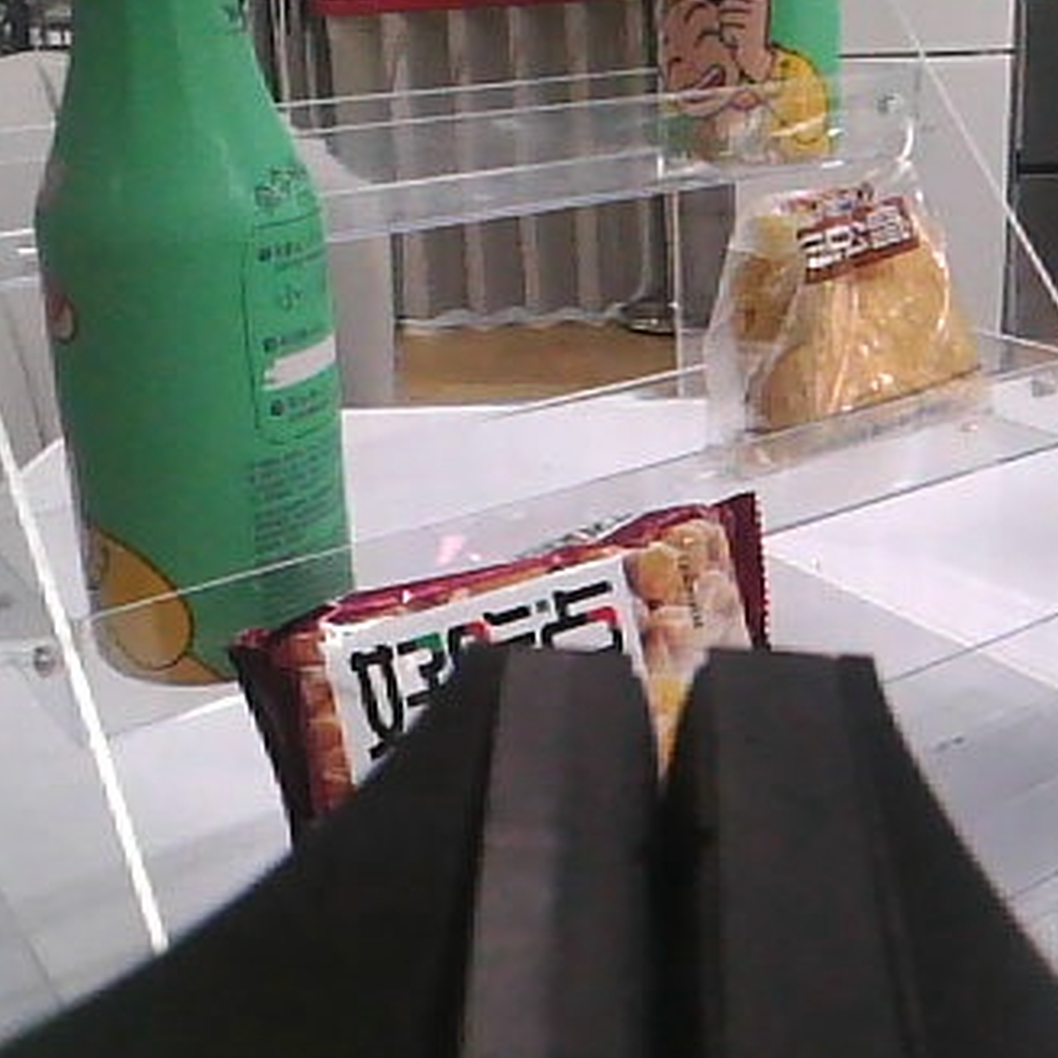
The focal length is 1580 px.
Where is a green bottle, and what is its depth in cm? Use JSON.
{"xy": [201, 249], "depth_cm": 35.5}
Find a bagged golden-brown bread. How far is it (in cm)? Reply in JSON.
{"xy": [846, 317], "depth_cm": 50.5}
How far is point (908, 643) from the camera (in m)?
0.626
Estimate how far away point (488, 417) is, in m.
0.921
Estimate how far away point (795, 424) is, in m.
0.502
